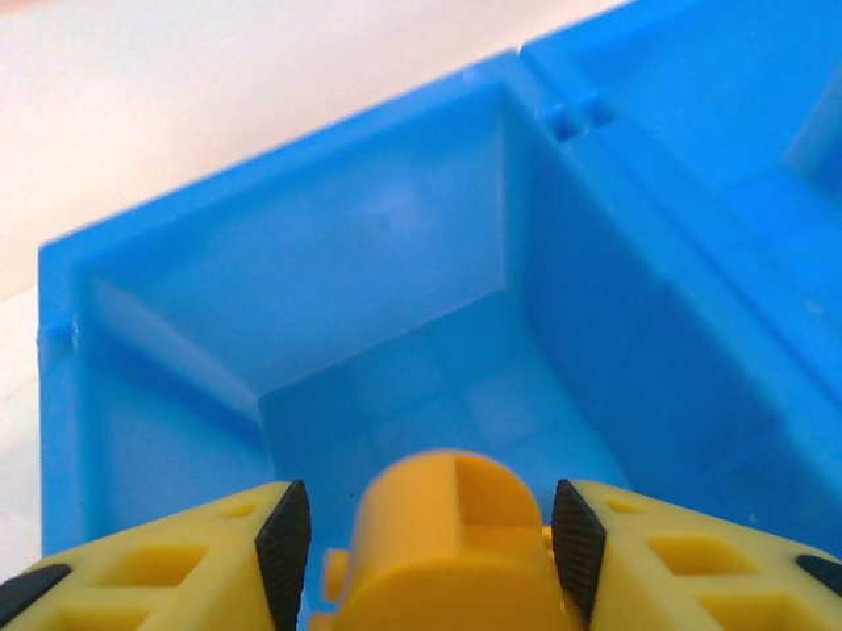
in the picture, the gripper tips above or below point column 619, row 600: above
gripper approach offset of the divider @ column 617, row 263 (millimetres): 55
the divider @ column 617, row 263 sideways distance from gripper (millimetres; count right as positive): 48
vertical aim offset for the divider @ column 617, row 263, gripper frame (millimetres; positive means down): -27
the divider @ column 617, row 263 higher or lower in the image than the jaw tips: higher
